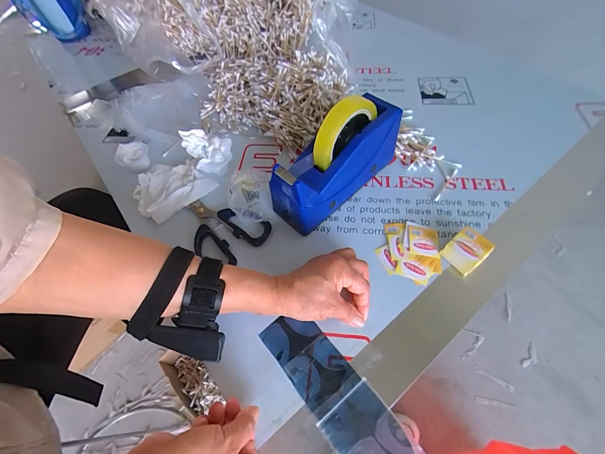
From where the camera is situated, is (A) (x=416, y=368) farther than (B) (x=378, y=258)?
No

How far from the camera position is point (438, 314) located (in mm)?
337

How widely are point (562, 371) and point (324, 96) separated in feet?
2.792

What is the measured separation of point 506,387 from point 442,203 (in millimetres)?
561

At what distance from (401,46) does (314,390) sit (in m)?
0.863

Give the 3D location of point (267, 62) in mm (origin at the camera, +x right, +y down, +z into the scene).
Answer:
(-74, -351, 603)

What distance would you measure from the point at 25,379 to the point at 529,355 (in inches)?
37.95

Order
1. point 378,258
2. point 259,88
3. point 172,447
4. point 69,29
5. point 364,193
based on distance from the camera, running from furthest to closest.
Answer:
point 69,29 → point 259,88 → point 364,193 → point 378,258 → point 172,447

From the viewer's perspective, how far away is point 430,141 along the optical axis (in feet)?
1.562

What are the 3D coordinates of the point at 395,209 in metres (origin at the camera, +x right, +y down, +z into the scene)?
(0.137, -0.025, 0.416)

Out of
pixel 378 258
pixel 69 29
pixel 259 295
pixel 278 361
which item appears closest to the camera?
pixel 259 295

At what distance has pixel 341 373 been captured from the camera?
0.307m

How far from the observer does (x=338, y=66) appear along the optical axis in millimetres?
517

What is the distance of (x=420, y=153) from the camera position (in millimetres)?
461

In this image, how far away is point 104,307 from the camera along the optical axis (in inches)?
9.56

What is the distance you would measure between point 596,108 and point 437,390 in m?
0.661

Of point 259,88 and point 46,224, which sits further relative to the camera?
point 259,88

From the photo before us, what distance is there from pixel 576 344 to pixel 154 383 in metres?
1.078

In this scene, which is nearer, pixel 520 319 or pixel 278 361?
pixel 278 361

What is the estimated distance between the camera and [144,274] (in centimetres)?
24.7

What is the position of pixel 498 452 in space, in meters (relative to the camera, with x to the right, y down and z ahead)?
(0.287, 0.330, 0.413)

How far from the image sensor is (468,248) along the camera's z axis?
35.0 centimetres

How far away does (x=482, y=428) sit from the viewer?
2.072 ft
